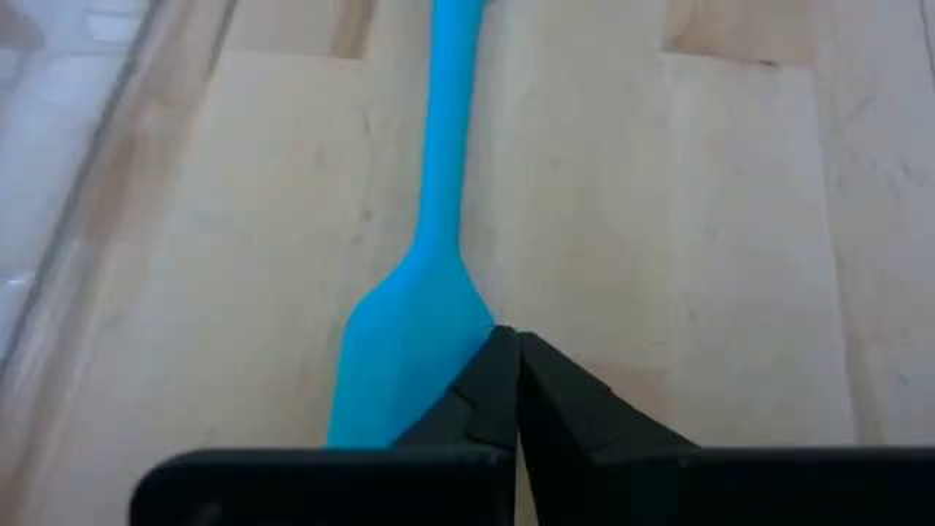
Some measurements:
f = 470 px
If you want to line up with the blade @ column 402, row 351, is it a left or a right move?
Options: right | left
left
